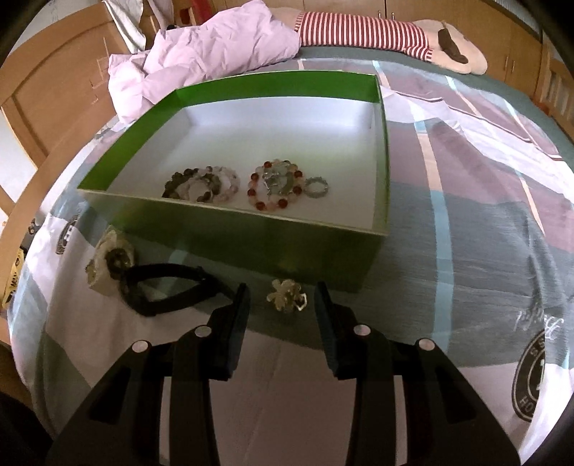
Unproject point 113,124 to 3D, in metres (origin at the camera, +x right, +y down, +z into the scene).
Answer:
(-0.501, -0.319, 0.442)

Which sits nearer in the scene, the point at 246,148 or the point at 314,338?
the point at 314,338

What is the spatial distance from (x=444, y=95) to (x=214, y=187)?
1.526 feet

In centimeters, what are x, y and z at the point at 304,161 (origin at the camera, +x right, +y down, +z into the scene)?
(2.0, -7.1, 20.8)

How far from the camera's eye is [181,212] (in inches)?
4.26

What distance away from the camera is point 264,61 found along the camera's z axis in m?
0.44

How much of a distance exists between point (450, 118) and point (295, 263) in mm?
344

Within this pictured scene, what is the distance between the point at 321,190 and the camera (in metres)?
0.18

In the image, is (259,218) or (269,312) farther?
(269,312)

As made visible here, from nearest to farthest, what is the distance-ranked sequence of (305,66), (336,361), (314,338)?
(336,361) → (314,338) → (305,66)

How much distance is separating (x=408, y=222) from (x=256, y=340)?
0.14m

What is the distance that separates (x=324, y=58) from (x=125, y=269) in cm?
64.8

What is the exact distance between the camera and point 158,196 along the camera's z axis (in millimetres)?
214

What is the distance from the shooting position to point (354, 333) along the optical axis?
0.07m

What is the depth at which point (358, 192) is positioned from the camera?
175 millimetres

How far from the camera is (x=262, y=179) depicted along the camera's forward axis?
0.20 m

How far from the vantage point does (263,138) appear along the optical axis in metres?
0.24
